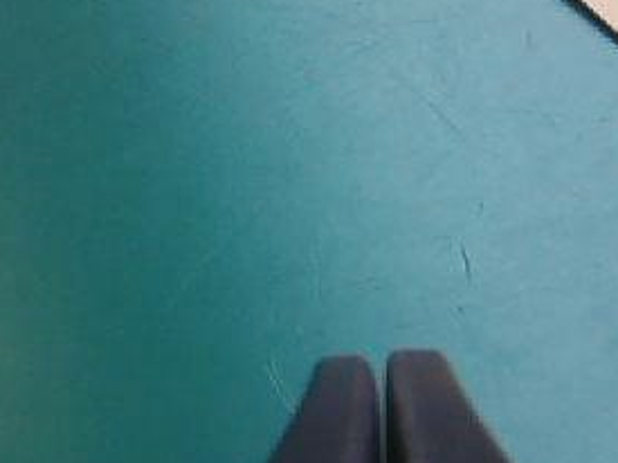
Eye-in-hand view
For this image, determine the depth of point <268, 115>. ~30.8 cm
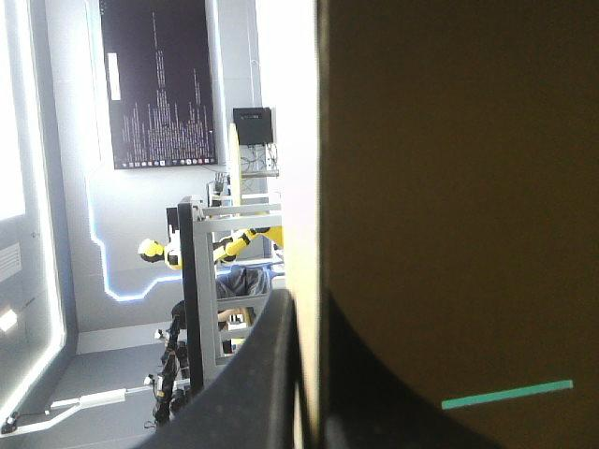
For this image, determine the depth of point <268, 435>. ~6.0 cm
